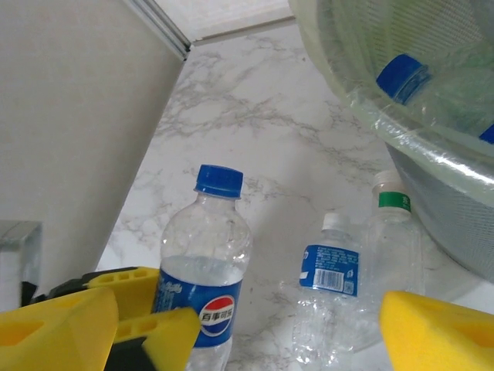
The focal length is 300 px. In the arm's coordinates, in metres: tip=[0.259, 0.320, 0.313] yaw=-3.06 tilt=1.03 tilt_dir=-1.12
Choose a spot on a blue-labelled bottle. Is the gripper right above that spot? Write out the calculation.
Blue-labelled bottle: at (328, 270)
Spot straight below the gripper: (395, 339)
Error right in the image ≈ -0.043 m
Error up in the image ≈ 0.064 m
Image right, in the arm's axes = (cos(yaw), sin(yaw)) = (cos(-3.06), sin(-3.06)) = (-0.997, -0.082)
Image up, in the arm's axes = (-sin(yaw), cos(yaw)) = (0.082, -0.997)
Move = error right × image right + error up × image up = -0.043 × (-0.997, -0.082) + 0.064 × (0.082, -0.997) = (0.048, -0.060) m
Goal = tip + move = (0.259, 0.320) + (0.048, -0.060) = (0.307, 0.260) m
Distance to move = √(0.048² + (-0.060)²) = 0.077 m
Lined up (within 0.02 m)? 0.077 ≥ 0.02, so no
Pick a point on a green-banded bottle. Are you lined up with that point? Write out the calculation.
Green-banded bottle: at (394, 224)
Spot straight below the gripper: (395, 339)
Error right in the image ≈ 0.024 m
Error up in the image ≈ 0.121 m
Image right, in the arm's axes = (cos(yaw), sin(yaw)) = (cos(-3.06), sin(-3.06)) = (-0.997, -0.082)
Image up, in the arm's axes = (-sin(yaw), cos(yaw)) = (0.082, -0.997)
Move = error right × image right + error up × image up = 0.024 × (-0.997, -0.082) + 0.121 × (0.082, -0.997) = (-0.014, -0.123) m
Goal = tip + move = (0.259, 0.320) + (-0.014, -0.123) = (0.245, 0.197) m
Distance to move = √((-0.014)² + (-0.123)²) = 0.124 m
Lined up (within 0.02 m)? 0.124 ≥ 0.02, so no
